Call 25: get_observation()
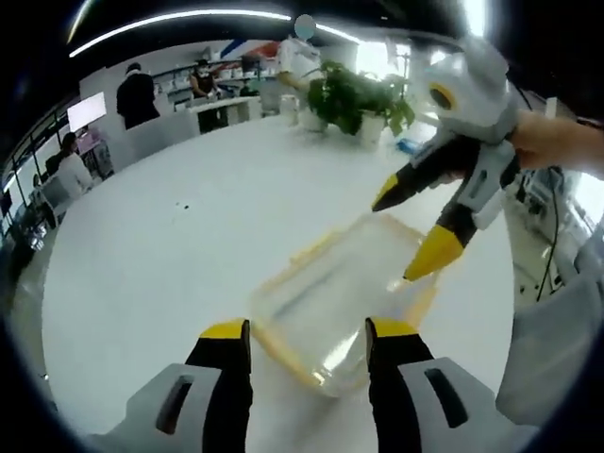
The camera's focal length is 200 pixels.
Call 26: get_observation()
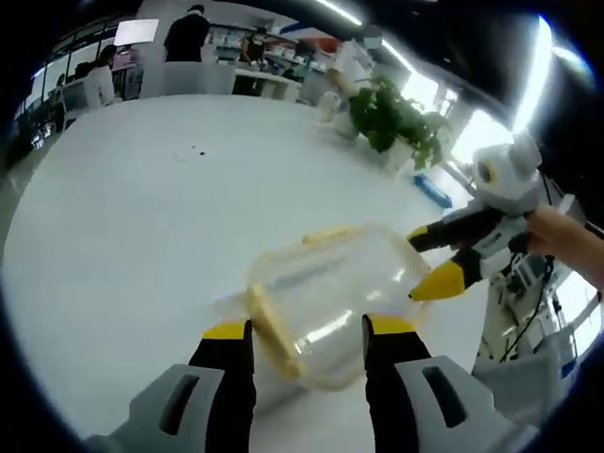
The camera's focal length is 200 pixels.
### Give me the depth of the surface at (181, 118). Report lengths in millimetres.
~407 mm

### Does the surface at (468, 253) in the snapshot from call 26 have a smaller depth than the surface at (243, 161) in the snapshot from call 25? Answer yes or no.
yes

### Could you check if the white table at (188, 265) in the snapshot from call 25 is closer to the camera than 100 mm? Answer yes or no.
no

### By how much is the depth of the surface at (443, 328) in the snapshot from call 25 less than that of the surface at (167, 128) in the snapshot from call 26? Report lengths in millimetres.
171 mm

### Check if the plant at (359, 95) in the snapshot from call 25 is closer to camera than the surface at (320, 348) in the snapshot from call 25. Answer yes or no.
no

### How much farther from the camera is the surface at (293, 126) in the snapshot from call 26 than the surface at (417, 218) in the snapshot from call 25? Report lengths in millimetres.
270 mm

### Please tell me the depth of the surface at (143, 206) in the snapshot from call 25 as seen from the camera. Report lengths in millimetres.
~343 mm

